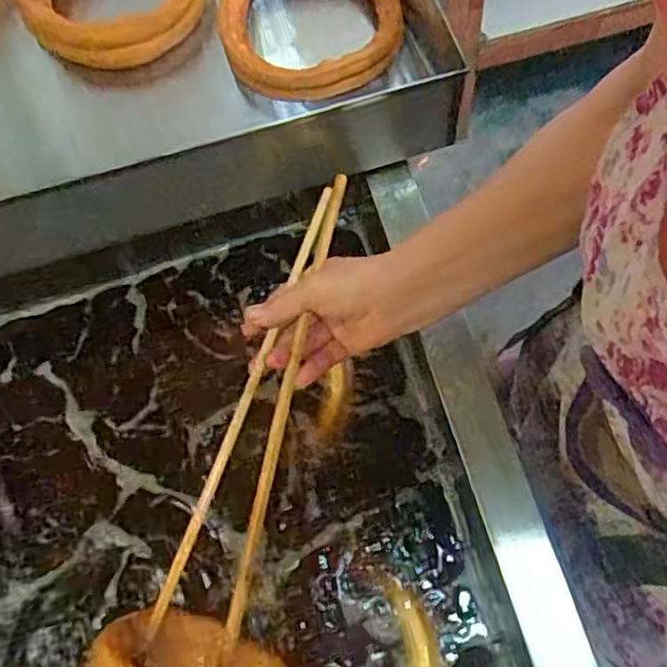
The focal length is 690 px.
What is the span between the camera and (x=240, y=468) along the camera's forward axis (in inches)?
23.93

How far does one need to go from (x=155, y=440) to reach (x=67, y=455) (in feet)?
0.25

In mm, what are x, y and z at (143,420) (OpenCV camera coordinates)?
(-165, 74, 641)

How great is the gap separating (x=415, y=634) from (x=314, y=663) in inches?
3.18

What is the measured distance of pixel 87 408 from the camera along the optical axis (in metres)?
0.65

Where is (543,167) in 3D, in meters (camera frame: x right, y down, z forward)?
(0.136, -0.108, 0.426)

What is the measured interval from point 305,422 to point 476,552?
17.9 centimetres

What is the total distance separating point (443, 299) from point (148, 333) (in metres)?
0.32

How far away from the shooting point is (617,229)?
0.864 ft

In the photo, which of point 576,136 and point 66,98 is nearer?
point 576,136

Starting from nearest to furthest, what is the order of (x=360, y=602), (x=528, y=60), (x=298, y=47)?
(x=360, y=602)
(x=298, y=47)
(x=528, y=60)

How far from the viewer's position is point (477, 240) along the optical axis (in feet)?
1.45

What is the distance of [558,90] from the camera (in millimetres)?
1451

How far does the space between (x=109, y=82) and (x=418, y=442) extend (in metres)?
0.45

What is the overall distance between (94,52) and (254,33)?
0.482ft

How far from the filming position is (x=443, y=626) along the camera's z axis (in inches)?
21.81

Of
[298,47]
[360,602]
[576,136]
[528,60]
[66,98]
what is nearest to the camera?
[576,136]

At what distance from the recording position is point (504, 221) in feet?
1.43

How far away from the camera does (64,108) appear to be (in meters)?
0.74

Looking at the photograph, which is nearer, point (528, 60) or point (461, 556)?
point (461, 556)

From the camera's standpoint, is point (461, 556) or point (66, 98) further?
point (66, 98)

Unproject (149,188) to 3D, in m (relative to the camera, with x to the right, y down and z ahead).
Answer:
(-0.137, -0.112, 0.532)

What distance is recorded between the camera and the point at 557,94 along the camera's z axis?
146.6 cm
